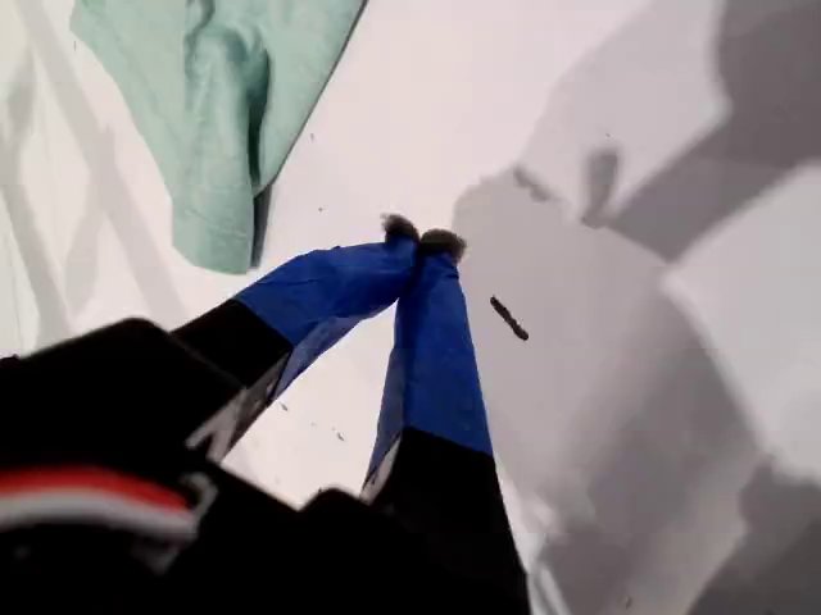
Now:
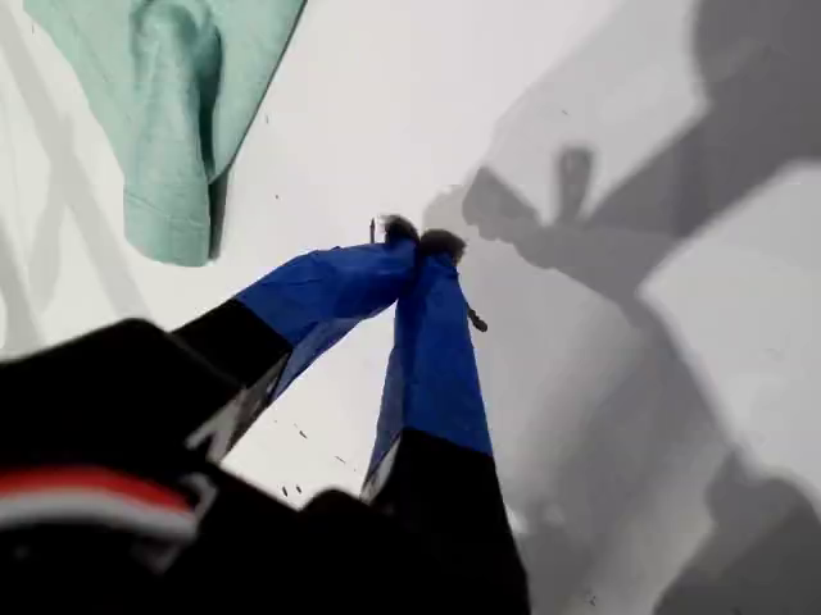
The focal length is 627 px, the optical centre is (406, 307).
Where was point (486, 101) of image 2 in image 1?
[513, 108]
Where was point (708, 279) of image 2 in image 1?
[737, 277]
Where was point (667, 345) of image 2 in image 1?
[697, 344]
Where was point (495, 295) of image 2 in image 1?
[525, 297]
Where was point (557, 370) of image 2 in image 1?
[588, 372]
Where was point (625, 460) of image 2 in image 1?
[658, 461]
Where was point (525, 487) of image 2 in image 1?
[560, 488]
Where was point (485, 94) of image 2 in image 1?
[512, 101]
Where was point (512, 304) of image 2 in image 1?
[542, 306]
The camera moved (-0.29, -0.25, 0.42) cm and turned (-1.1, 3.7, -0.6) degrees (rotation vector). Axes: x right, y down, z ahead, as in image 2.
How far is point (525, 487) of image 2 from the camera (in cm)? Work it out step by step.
In image 1: (560, 488)
Lens distortion: small
Corrected for the turn = (560, 488) rotated by (1.1, -3.7, 0.6) degrees = (515, 474)
Disparity in y = 474 - 487 = -13 px
Pixels from centre = 474 - 307 = 167 px
Depth = (focal length * move down - pixels from centre * move ahead) / disparity = (627 * (-0.25) - 167 * 0.42) / (-13) = (-156.75 - 70.14) / (-13) = -226.89 / (-13) = 17.5 cm
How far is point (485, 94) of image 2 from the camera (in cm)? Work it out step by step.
In image 1: (512, 101)
Lens distortion: small
Corrected for the turn = (512, 101) rotated by (1.1, -3.7, 0.6) degrees = (473, 90)
Disparity in x = 473 - 485 = -12 px
Pixels from centre = 473 - 406 = 67 px
Depth = (focal length * move right - pixels from centre * move ahead) / disparity = (627 * (-0.29) - 67 * 0.42) / (-12) = (-181.83 - 28.14) / (-12) = -209.97 / (-12) = 17.5 cm
